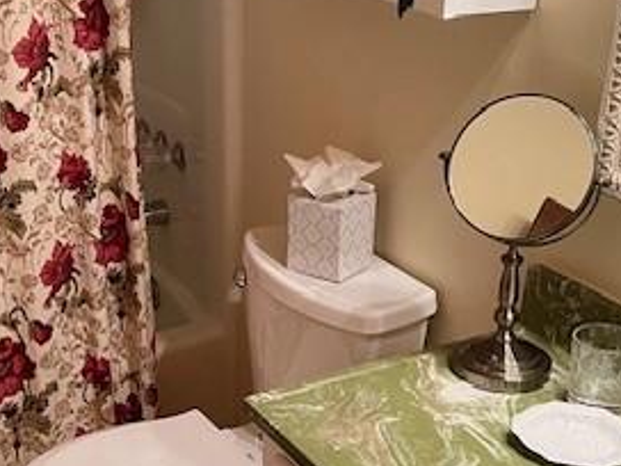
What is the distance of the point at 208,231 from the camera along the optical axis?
2486 mm

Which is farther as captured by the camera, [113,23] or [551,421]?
[113,23]

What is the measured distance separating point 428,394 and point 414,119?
54 cm

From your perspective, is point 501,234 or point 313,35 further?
point 313,35

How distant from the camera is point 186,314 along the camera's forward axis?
2.62m

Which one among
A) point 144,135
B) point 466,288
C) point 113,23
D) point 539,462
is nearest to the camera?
point 539,462

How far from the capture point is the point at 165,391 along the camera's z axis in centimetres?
252

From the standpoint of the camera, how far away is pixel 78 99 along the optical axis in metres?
2.08

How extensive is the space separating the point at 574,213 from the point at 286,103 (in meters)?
0.85

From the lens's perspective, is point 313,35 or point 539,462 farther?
point 313,35

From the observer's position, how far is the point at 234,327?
247 cm

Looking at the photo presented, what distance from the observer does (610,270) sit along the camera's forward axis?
1.45 metres

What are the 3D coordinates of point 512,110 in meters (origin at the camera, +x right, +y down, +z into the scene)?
(0.27, -0.16, 1.42)

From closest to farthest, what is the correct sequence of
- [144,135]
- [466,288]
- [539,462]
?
[539,462]
[466,288]
[144,135]

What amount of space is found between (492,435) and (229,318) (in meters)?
1.25

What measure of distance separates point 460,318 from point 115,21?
2.90 ft

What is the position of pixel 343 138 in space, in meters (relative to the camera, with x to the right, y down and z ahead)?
(0.06, -0.17, 1.94)

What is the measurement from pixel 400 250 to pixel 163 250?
1036 mm

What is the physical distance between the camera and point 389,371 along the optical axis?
1445mm

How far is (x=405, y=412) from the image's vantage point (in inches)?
53.0

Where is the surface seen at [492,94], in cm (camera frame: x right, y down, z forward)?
(27, -20, 159)

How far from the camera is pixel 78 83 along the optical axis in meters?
2.07

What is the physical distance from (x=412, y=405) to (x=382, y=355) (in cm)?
35
